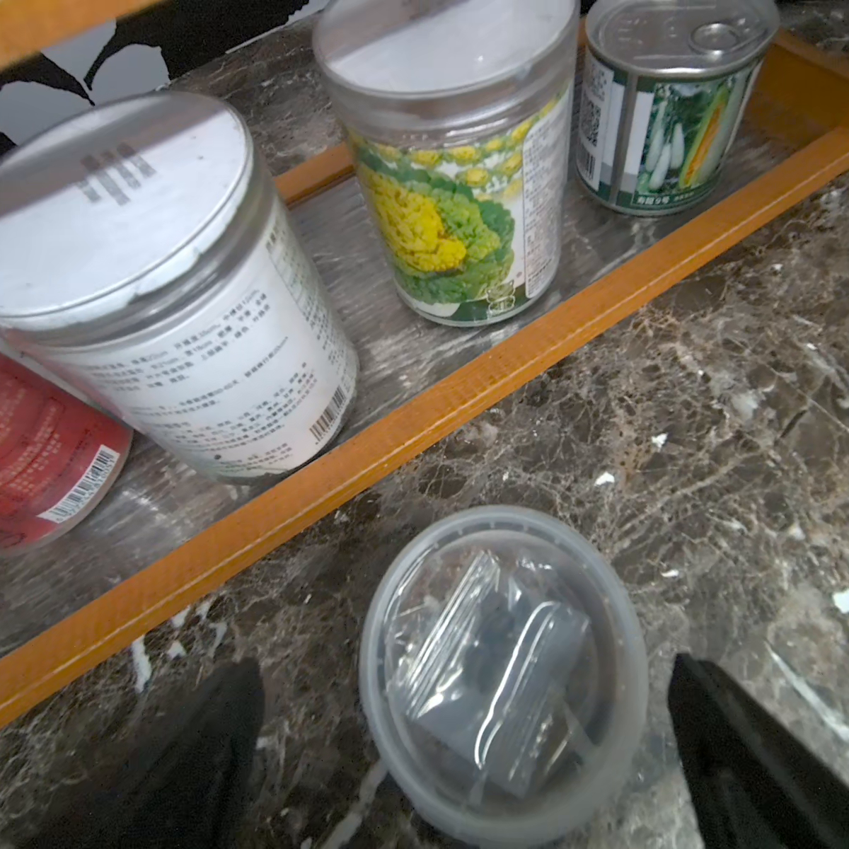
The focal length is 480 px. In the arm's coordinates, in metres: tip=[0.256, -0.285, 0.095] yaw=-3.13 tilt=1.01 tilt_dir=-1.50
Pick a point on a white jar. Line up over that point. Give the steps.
White jar: pixel (122, 249)
Spot straight below the gripper: (476, 686)
Gap right in the picture ~ -0.079 m
Gap up in the picture ~ 0.084 m
Picture right, in the arm's axes = (cos(yaw), sin(yaw)) = (cos(-3.13), sin(-3.13)) = (-1.000, -0.012)
Picture up, in the arm's axes = (-sin(yaw), cos(yaw)) = (0.012, -1.000)
Move = gap right * picture right + gap up * picture up = -0.079 * (-1.000, -0.012) + 0.084 * (0.012, -1.000) = (0.080, -0.083) m
Goal = tip + move = (0.256, -0.285) + (0.080, -0.083) = (0.336, -0.368) m
Length of the move = sqrt(0.080**2 + (-0.083)**2) = 0.115 m
Already lined up (within 0.02 m)? 0.115 >= 0.02, so no
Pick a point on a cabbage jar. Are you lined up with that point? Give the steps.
Cabbage jar: pixel (448, 78)
Spot straight below the gripper: (476, 686)
Gap right in the picture ~ -0.001 m
Gap up in the picture ~ 0.135 m
Picture right, in the arm's axes = (cos(yaw), sin(yaw)) = (cos(-3.13), sin(-3.13)) = (-1.000, -0.012)
Picture up, in the arm's axes = (-sin(yaw), cos(yaw)) = (0.012, -1.000)
Move = gap right * picture right + gap up * picture up = -0.001 * (-1.000, -0.012) + 0.135 * (0.012, -1.000) = (0.003, -0.135) m
Goal = tip + move = (0.256, -0.285) + (0.003, -0.135) = (0.259, -0.420) m
Length of the move = sqrt(0.003**2 + (-0.135)**2) = 0.135 m
Lined up (within 0.02 m)? 0.135 >= 0.02, so no
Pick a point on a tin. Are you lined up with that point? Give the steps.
Tin: pixel (674, 54)
Spot straight below the gripper: (476, 686)
Gap right in the picture ~ 0.082 m
Gap up in the picture ~ 0.202 m
Picture right, in the arm's axes = (cos(yaw), sin(yaw)) = (cos(-3.13), sin(-3.13)) = (-1.000, -0.012)
Picture up, in the arm's axes = (-sin(yaw), cos(yaw)) = (0.012, -1.000)
Move = gap right * picture right + gap up * picture up = 0.082 * (-1.000, -0.012) + 0.202 * (0.012, -1.000) = (-0.080, -0.203) m
Goal = tip + move = (0.256, -0.285) + (-0.080, -0.203) = (0.176, -0.488) m
Length of the move = sqrt((-0.080)**2 + (-0.203)**2) = 0.218 m
Lined up (within 0.02 m)? 0.218 >= 0.02, so no
